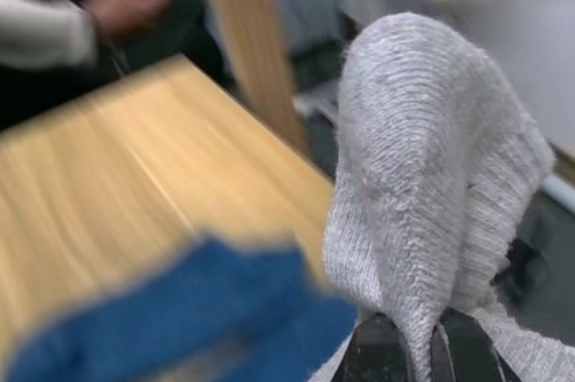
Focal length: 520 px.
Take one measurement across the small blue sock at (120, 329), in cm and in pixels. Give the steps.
Physical size ~ 16.9 cm
Opposite edges: (7, 373), (302, 261)
Size in the image = sqrt((302 - 7)**2 + (373 - 261)**2) = 316 px
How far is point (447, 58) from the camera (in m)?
0.088
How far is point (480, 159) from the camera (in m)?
0.100
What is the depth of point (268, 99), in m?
0.474
